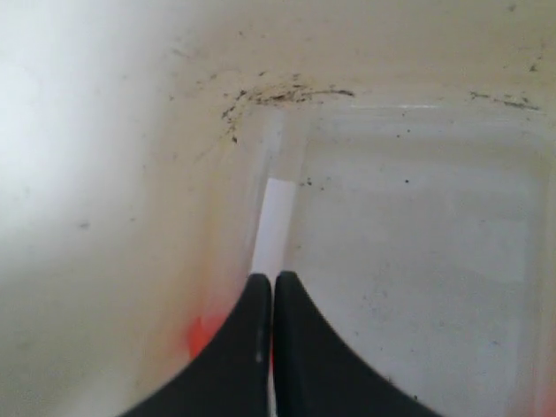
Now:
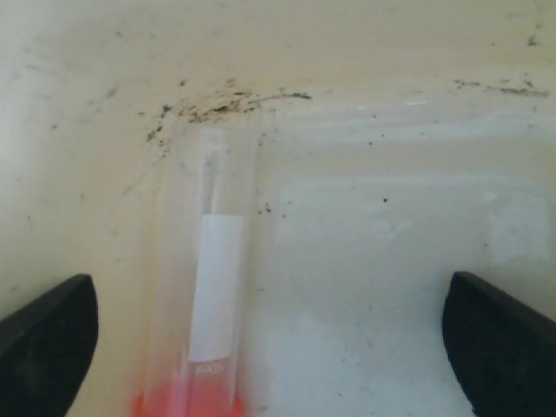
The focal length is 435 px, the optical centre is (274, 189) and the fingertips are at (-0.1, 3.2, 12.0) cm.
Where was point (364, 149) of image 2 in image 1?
[392, 140]
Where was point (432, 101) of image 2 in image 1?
[451, 106]
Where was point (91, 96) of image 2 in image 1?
[201, 77]
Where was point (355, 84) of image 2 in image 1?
[391, 88]
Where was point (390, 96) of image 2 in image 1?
[417, 100]
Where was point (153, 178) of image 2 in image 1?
[218, 149]
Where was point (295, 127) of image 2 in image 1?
[337, 118]
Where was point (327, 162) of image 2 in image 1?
[361, 148]
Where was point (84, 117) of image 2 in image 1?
[191, 93]
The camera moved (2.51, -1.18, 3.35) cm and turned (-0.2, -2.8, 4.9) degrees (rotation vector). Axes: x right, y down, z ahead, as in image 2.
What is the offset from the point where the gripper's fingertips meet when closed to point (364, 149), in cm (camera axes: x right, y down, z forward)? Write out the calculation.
Same point in image 1: (392, 140)
Lens distortion: small
With the camera's turn undone = (392, 140) rotated by (0.2, 2.8, -4.9) degrees = (410, 127)
Parallax in x = 410 - 364 = 46 px
Pixels from centre = 410 - 274 = 136 px
Depth = (focal length × move right - pixels from centre × move ahead) / parallax = (435 × 2.51 - 136 × 3.35) / 46 = (1091.85 - 455.6) / 46 = 636.25 / 46 = 13.8 cm
Right of the camera = (x - centre x) × depth / focal length = (364 - 274) × 13.8 / 435 = 2.9 cm
Down from the camera = (y - centre y) × depth / focal length = (149 - 189) × 13.8 / 435 = -1.3 cm
Offset = (right, down, depth) - fingertips = (2.9, -1.3, 13.8) - (-0.1, 3.2, 12.0) = (3.0, -4.5, 1.8) cm
Would closing now pinch that exact spot? no
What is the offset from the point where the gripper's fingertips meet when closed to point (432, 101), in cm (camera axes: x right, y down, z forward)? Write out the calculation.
Same point in image 1: (451, 106)
Lens distortion: small
With the camera's turn undone = (451, 106) rotated by (0.2, 2.8, -4.9) degrees = (468, 87)
Parallax in x = 468 - 432 = 36 px
Pixels from centre = 468 - 274 = 194 px
Depth = (focal length × move right - pixels from centre × move ahead) / parallax = (435 × 2.51 - 194 × 3.35) / 36 = (1091.85 - 649.9) / 36 = 441.95 / 36 = 12.3 cm
Right of the camera = (x - centre x) × depth / focal length = (432 - 274) × 12.3 / 435 = 4.5 cm
Down from the camera = (y - centre y) × depth / focal length = (101 - 189) × 12.3 / 435 = -2.5 cm
Offset = (right, down, depth) - fingertips = (4.5, -2.5, 12.3) - (-0.1, 3.2, 12.0) = (4.6, -5.7, 0.3) cm
Would closing now pinch that exact spot? no
